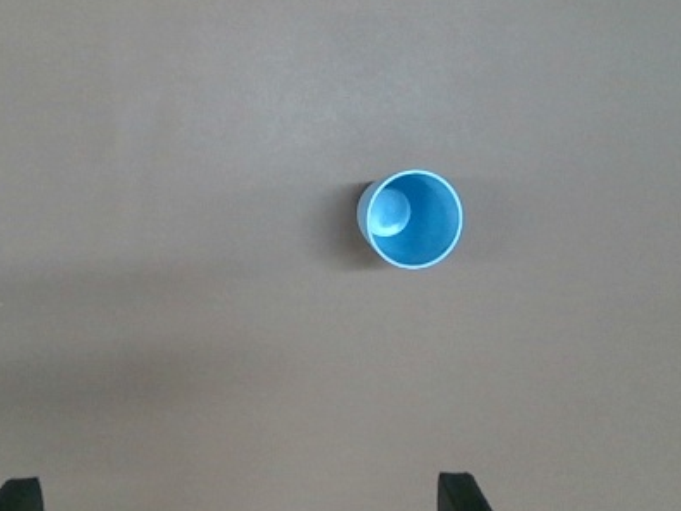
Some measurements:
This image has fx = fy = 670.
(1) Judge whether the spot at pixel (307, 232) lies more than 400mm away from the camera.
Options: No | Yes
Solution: Yes
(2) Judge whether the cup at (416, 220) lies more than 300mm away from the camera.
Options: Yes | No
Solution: Yes
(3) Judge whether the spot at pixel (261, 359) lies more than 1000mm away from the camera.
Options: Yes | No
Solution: No
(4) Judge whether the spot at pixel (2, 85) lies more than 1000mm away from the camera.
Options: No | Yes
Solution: No
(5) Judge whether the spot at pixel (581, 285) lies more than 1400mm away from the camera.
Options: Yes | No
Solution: No
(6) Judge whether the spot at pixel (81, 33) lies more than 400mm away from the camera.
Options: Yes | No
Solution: Yes
